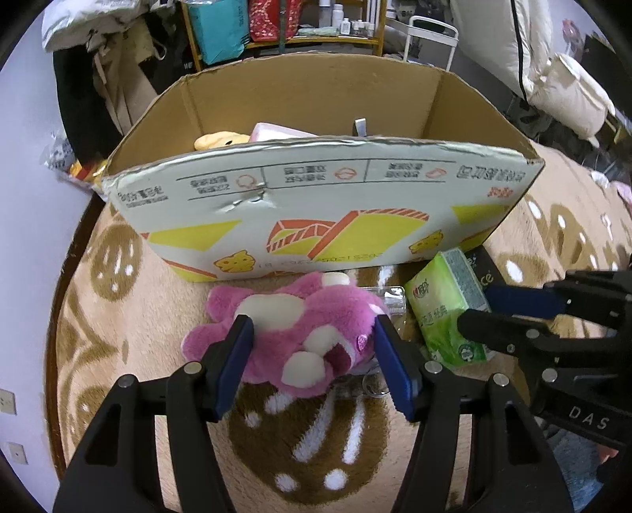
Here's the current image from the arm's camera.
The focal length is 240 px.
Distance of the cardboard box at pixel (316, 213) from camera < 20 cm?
Yes.

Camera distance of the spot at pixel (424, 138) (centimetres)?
22 cm.

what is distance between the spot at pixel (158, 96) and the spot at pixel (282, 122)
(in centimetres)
12 cm.

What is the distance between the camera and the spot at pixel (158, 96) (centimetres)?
12 cm.

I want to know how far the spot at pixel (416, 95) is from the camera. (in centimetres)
18 cm.

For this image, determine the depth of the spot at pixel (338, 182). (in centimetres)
10 cm.

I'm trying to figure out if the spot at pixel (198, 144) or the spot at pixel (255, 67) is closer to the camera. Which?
The spot at pixel (255, 67).

